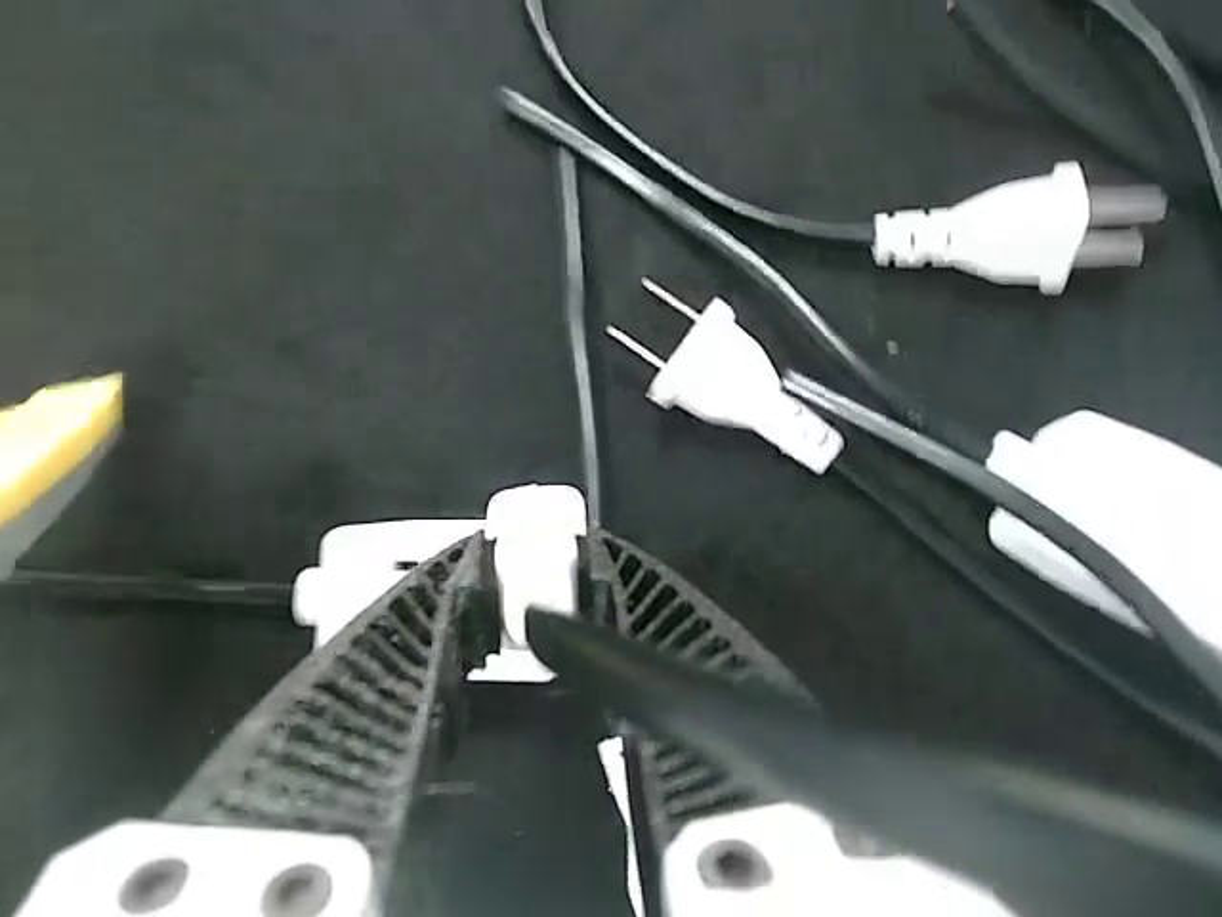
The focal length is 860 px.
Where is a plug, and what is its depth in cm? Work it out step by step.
Position in the image: (1024, 230)
Edges: (1007, 184), (1036, 285)
Size in the image = √((1036 − 1007)² + (285 − 184)²) = 105 px
Physical size ≈ 2.2 cm
Depth = focal length × physical size / size in the image = 860 × 2.2 / 105 = 18.0 cm
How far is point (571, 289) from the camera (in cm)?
19.7
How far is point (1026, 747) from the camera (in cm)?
16.8
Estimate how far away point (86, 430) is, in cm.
15.0
